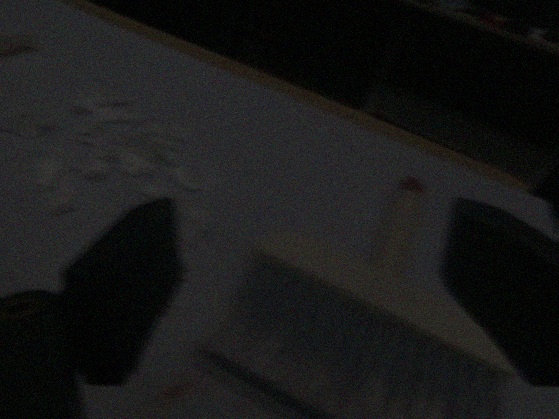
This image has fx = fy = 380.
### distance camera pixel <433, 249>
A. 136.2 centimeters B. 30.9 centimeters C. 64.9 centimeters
B

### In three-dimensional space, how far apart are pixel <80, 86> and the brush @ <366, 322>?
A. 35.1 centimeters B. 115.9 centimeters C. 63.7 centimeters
A

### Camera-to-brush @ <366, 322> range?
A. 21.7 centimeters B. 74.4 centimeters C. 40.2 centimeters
A

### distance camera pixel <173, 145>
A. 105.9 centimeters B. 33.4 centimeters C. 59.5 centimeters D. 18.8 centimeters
B

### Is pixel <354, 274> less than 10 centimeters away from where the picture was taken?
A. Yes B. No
B

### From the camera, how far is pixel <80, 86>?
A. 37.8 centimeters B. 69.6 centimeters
A

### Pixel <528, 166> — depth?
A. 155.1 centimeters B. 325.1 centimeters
A

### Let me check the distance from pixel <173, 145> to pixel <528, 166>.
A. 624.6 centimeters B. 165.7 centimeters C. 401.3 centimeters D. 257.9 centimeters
B

